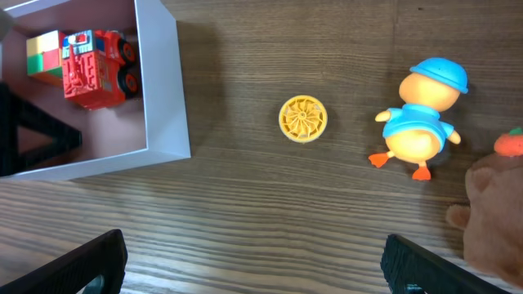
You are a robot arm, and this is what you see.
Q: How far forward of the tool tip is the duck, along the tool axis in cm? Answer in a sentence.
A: Depth-wise, along the approach, the duck lies in front of the fingers by 15.3 centimeters.
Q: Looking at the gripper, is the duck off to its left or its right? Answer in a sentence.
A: From the hand's current position, the duck is to the right.
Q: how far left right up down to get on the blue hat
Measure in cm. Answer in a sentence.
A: Lining up the fingers on the blue hat means moving them 16.7 centimeters to the right and 3.5 centimeters up.
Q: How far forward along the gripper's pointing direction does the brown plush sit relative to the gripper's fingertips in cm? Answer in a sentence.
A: In the pointing direction, the distance still to close between the jaws and the brown plush is 10.7 centimeters.
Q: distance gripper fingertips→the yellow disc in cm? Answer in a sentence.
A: Distance from the claw tips to the yellow disc is estimated at 20.5 centimeters.
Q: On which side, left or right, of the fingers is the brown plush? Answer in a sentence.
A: The brown plush lies to the gripper's right.
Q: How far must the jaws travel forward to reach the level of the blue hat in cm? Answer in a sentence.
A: In the pointing direction, the distance still to close between the jaws and the blue hat is 17.8 centimeters.
